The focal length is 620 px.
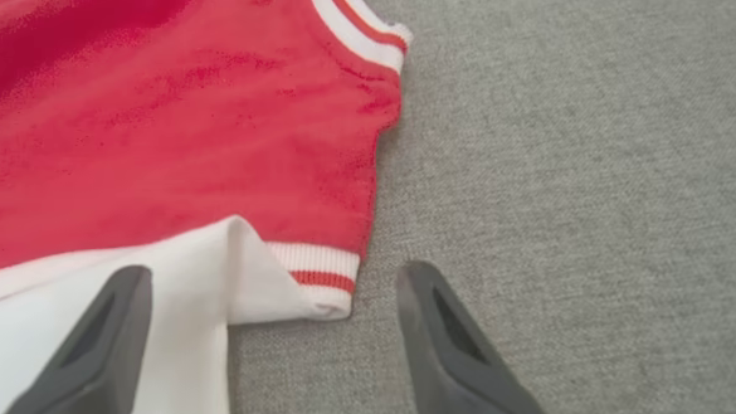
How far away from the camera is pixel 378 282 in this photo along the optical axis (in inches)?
5.56

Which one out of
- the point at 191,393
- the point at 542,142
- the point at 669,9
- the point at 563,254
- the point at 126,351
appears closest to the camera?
the point at 126,351

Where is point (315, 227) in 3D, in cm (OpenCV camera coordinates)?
(-1.2, 0.5, 14.5)

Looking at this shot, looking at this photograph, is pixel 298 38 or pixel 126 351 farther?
pixel 298 38

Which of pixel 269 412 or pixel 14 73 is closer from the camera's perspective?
pixel 269 412

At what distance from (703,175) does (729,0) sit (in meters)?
0.081

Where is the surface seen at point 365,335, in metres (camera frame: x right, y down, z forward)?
(0.000, 0.028, 0.132)

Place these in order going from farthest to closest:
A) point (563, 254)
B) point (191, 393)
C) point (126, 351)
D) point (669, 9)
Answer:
point (669, 9) → point (563, 254) → point (191, 393) → point (126, 351)

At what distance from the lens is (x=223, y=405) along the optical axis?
12.1 cm

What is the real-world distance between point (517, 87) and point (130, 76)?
0.407ft

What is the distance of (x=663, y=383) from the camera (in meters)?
0.119

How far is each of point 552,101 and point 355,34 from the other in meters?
0.063

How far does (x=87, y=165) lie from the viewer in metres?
0.178

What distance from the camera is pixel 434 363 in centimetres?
8.8

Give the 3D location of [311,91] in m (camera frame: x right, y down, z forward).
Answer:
(-0.017, -0.034, 0.188)

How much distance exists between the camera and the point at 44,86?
0.685 ft

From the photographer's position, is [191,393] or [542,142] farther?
[542,142]

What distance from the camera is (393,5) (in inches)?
9.06

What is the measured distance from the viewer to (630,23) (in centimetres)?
20.0

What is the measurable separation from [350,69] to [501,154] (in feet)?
0.178

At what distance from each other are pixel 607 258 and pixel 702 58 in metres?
0.079

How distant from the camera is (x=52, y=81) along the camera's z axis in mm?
210

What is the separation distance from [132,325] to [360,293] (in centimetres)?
5.9
